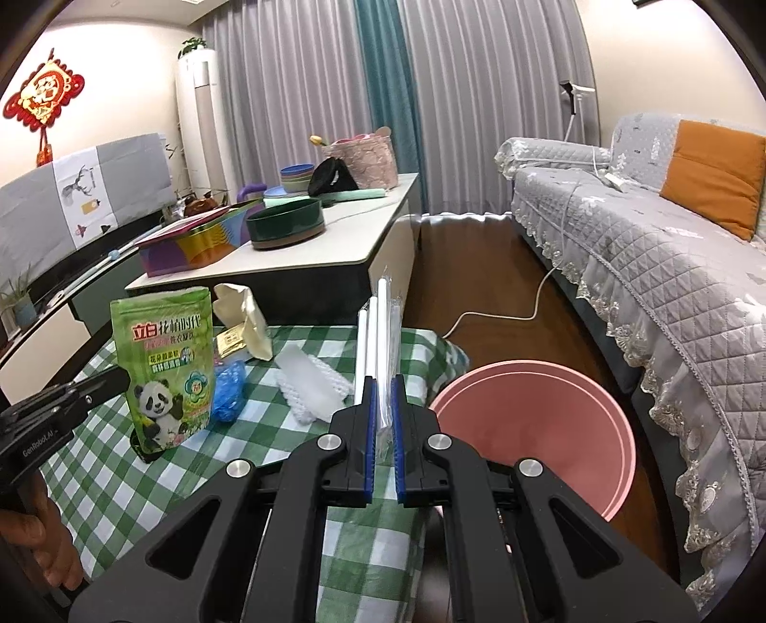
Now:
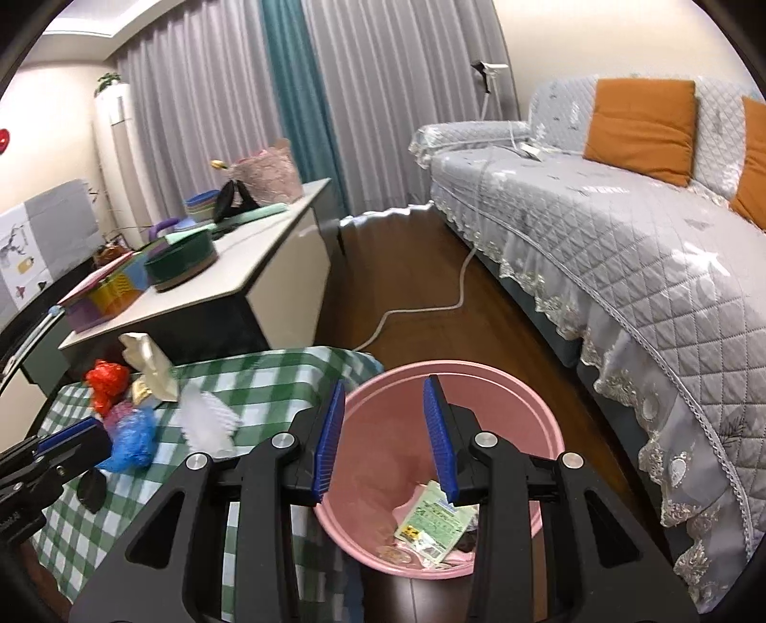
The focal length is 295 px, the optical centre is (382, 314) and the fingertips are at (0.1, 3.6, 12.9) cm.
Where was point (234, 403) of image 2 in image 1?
[343, 371]
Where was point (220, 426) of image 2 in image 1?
[334, 390]
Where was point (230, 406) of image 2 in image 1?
[340, 372]
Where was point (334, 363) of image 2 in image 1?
[440, 349]
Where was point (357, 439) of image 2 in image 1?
[453, 424]
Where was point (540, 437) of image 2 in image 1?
[615, 444]
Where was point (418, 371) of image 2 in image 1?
[514, 367]
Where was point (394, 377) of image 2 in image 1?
[493, 370]
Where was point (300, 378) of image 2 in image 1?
[416, 356]
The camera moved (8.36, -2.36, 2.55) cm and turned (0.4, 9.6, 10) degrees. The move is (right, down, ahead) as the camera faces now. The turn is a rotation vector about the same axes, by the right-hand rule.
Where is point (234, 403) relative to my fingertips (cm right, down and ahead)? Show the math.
Same point in image 1: (343, 371)
Lens distortion: too large to triangulate
Depth by eye ≈ 30.3 cm
Right of the camera ≈ -17.4 cm
Down from the camera ≈ 10.4 cm
From the fingertips = (right, down, depth) - fingertips = (-17.4, 10.4, 30.3) - (0.1, 3.6, 12.9) = (-17.5, 6.8, 17.4) cm
Between the fingers? no
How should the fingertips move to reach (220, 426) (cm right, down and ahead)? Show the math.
Same point in image 1: (334, 390)
Lens distortion: too large to triangulate
Depth by eye ≈ 25.4 cm
Right of the camera ≈ -16.6 cm
Down from the camera ≈ 11.4 cm
From the fingertips = (right, down, depth) - fingertips = (-16.6, 11.4, 25.4) - (0.1, 3.6, 12.9) = (-16.7, 7.8, 12.5) cm
Between the fingers? no
